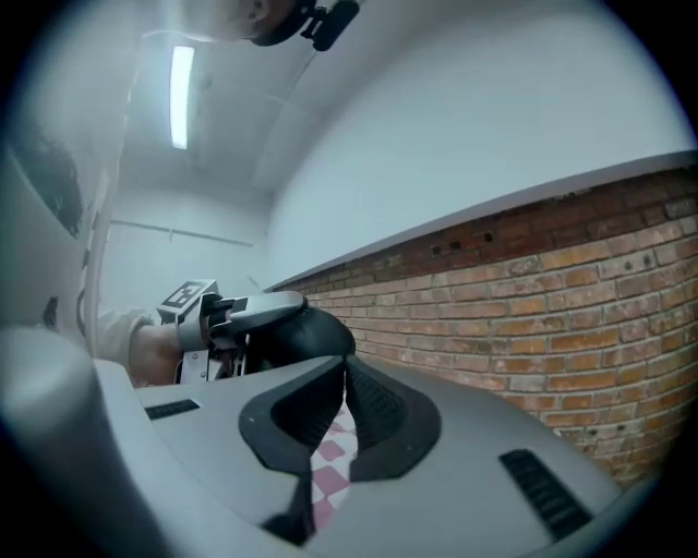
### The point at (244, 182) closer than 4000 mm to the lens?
Yes

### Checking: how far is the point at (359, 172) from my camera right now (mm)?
The point at (359, 172) sits about 801 mm away.

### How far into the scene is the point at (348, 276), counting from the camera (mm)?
1005 mm or so.

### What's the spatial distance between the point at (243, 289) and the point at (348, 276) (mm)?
I'd say 1786 mm.

